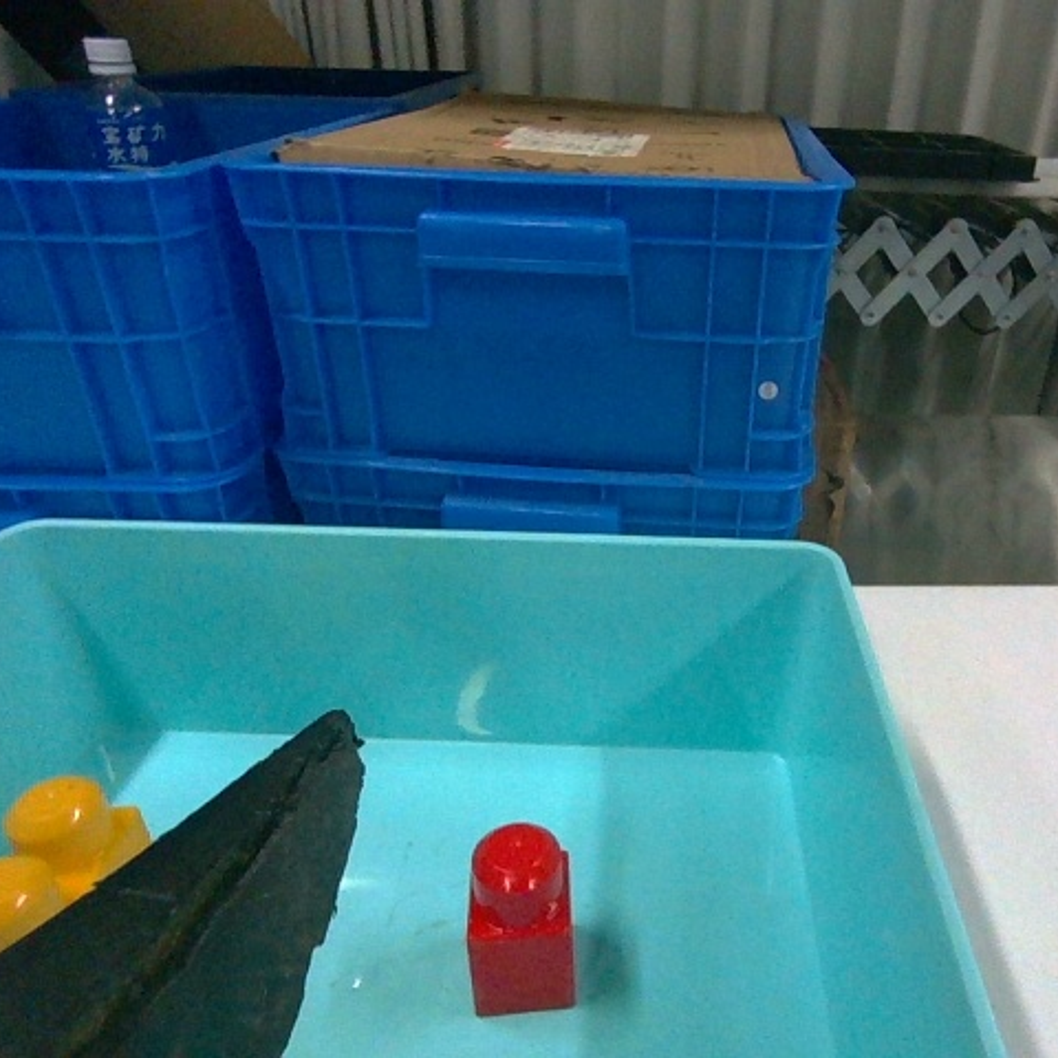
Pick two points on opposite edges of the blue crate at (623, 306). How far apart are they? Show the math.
Actual size ~ 29.5 cm
Edge pixels: (276, 326), (822, 295)
Size in the image = sqrt((822 - 276)**2 + (326 - 295)**2) = 547 px
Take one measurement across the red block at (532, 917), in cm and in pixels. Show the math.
Actual size ~ 3.0 cm
Edge pixels: (468, 921), (570, 915)
Size in the image = sqrt((570 - 468)**2 + (921 - 915)**2) = 102 px
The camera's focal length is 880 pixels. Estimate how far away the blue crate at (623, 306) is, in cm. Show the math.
Depth = focal length * actual size / size in the image = 880 * 29.5 / 547 = 47.5 cm
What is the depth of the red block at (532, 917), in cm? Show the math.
Depth = focal length * actual size / size in the image = 880 * 3.0 / 102 = 25.9 cm
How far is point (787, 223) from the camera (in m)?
0.434
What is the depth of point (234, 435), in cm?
48.9
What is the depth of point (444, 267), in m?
0.453
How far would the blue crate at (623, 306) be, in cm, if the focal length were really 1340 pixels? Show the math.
Depth = focal length * actual size / size in the image = 1340 * 29.5 / 547 = 72.3 cm
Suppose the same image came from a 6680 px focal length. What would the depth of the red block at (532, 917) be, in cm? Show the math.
Depth = focal length * actual size / size in the image = 6680 * 3.0 / 102 = 196.5 cm
